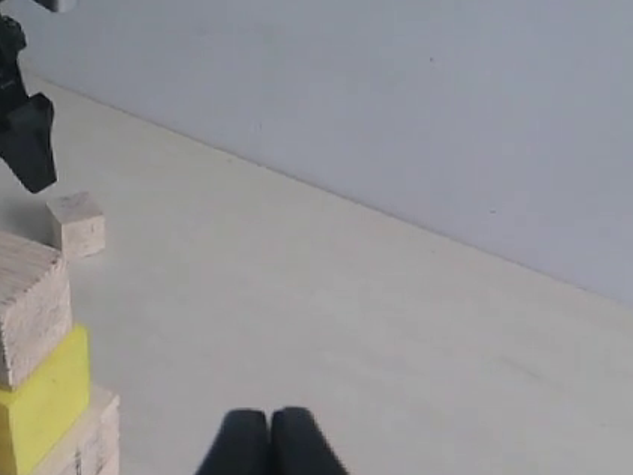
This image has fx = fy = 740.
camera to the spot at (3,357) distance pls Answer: Maybe 31.5 centimeters.
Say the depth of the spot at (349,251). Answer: Roughly 69.9 centimeters.
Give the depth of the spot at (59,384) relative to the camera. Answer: Its depth is about 36.2 centimeters.
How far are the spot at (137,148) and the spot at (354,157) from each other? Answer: Close to 23.4 centimeters.
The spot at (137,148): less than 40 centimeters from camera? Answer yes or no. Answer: No
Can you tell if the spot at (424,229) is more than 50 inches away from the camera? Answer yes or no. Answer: No
